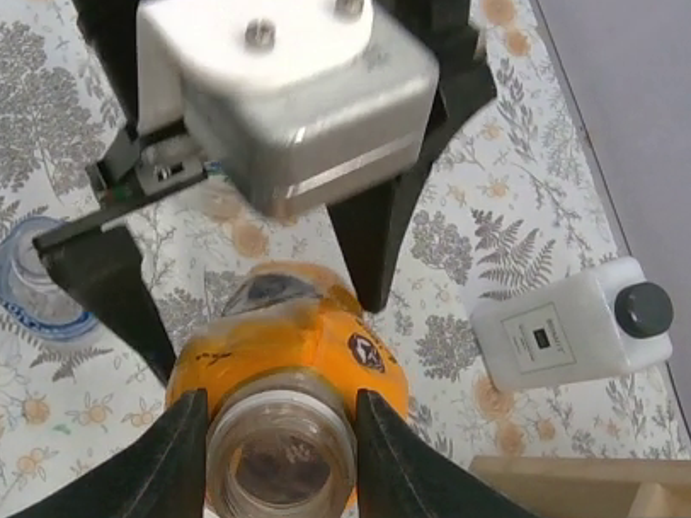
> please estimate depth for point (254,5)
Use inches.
5.2 in
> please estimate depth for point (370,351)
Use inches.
6.9 in
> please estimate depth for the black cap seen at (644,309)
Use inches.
17.3 in
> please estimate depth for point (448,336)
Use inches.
23.3 in
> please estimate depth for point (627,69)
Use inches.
26.2 in
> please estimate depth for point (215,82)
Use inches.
4.9 in
